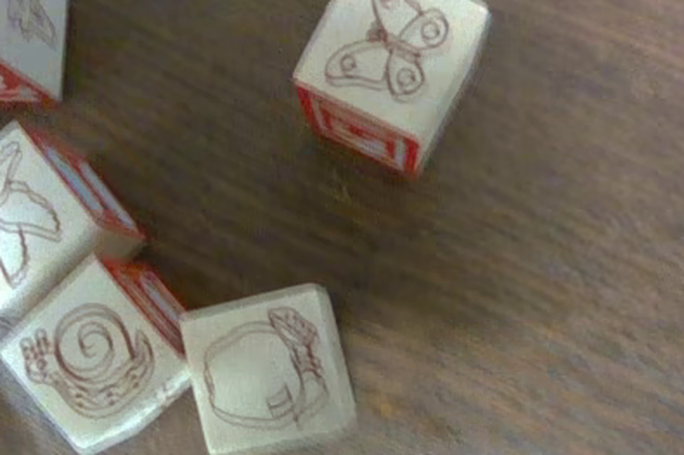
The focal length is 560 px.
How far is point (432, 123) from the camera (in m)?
0.118
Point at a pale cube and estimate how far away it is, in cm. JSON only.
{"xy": [392, 49], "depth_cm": 11.8}
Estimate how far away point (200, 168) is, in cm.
15.3
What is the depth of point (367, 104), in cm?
11.8
